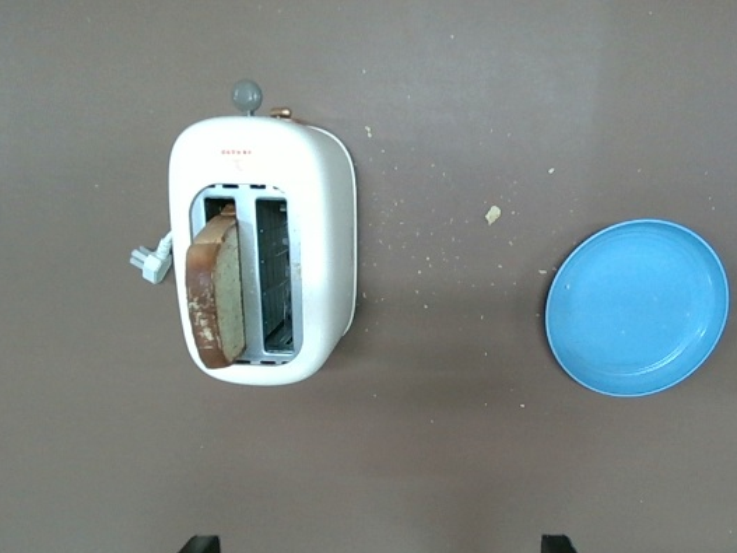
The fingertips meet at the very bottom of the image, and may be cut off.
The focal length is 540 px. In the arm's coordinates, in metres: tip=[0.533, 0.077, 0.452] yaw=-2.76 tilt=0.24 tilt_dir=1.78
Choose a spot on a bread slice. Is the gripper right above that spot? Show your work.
Bread slice: pixel (211, 255)
Going straight down, the gripper lands at: (424, 266)
Error right in the image ≈ -0.141 m
Error up in the image ≈ 0.051 m
Image right, in the arm's axes = (cos(yaw), sin(yaw)) = (cos(-2.76), sin(-2.76)) = (-0.928, -0.372)
Image up, in the arm's axes = (-sin(yaw), cos(yaw)) = (0.372, -0.928)
Move = error right × image right + error up × image up = -0.141 × (-0.928, -0.372) + 0.051 × (0.372, -0.928) = (0.150, 0.005) m
New position = tip + move = (0.533, 0.077) + (0.150, 0.005) = (0.683, 0.082) m
Length of the move = √(0.150² + 0.005²) = 0.150 m
Lined up (within 0.02 m)? 0.150 ≥ 0.02, so no
